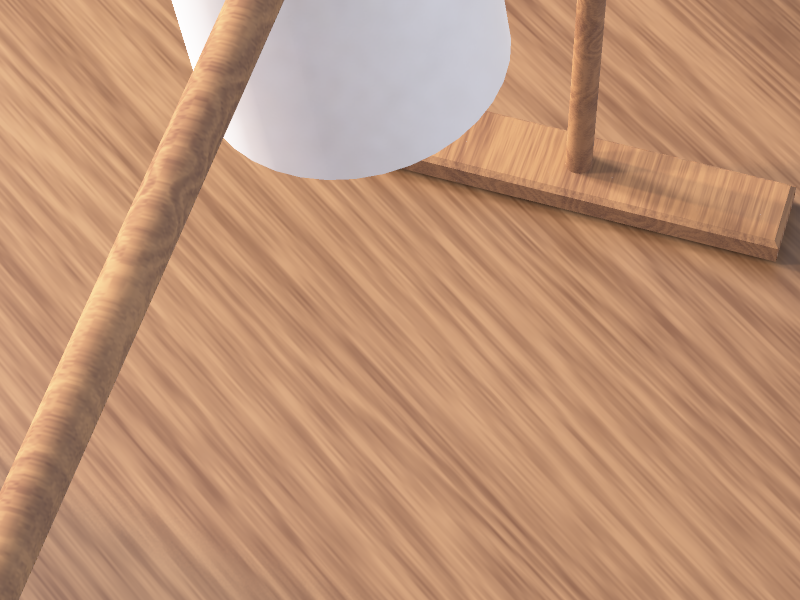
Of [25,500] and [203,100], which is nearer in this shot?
[25,500]

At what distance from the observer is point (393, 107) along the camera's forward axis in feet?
2.269

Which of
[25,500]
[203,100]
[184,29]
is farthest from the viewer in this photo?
[184,29]

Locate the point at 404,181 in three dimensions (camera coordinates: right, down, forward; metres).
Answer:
(0.002, -0.045, 1.054)

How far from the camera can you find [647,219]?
1033 millimetres

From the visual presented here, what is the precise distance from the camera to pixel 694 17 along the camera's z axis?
1.099 m

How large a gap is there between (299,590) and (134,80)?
0.234m

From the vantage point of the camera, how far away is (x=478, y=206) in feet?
3.435

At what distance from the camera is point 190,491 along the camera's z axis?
97.8 cm

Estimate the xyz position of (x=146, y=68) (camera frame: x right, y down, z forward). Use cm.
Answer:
(-9.9, -9.0, 108.5)

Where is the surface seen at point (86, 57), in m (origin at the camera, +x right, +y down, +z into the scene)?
(-0.122, -0.095, 1.089)

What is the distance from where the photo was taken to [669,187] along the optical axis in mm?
1037

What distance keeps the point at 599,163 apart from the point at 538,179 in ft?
0.079

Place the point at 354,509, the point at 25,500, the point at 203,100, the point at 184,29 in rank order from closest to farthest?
the point at 25,500
the point at 203,100
the point at 184,29
the point at 354,509

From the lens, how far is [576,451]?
986mm

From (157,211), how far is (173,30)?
61.7 cm

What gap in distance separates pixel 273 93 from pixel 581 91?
1.076 ft

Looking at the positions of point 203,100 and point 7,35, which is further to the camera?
point 7,35

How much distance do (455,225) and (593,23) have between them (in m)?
0.110

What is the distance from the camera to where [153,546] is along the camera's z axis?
0.965 m

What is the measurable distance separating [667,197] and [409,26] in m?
0.375

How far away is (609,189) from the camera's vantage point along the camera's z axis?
1036 mm
